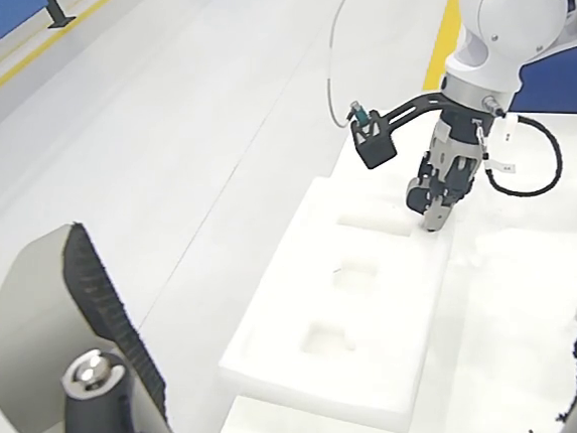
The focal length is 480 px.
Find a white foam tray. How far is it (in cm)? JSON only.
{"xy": [332, 335], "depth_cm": 52.5}
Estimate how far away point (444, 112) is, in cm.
49.8
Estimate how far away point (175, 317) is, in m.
1.385
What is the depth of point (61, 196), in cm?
183.0
